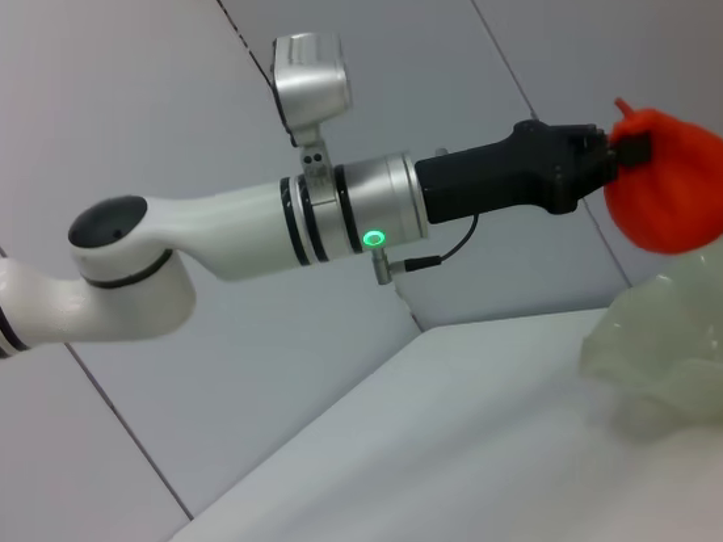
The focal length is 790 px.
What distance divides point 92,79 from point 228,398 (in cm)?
41.2

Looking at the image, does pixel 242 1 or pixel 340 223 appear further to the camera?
pixel 242 1

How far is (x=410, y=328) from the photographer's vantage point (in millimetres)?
1134

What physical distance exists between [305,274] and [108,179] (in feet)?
0.896

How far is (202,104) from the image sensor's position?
1018mm

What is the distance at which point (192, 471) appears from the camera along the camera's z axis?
3.155 feet

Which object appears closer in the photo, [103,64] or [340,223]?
[340,223]

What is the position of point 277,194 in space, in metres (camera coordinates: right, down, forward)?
(-0.052, -0.047, 0.491)

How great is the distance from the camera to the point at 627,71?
2.141 feet

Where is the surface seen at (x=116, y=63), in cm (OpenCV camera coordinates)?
(-29.2, -24.7, 96.7)

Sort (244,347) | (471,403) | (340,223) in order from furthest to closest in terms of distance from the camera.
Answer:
(244,347), (471,403), (340,223)

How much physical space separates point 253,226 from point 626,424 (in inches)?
12.09

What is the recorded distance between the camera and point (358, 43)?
2.917 ft

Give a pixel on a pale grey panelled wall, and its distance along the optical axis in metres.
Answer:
[358,33], 0.879 metres

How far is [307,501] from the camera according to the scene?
2.610 feet

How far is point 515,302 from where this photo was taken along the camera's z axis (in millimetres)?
945

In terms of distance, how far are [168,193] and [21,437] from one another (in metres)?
0.321

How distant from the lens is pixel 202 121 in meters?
1.015
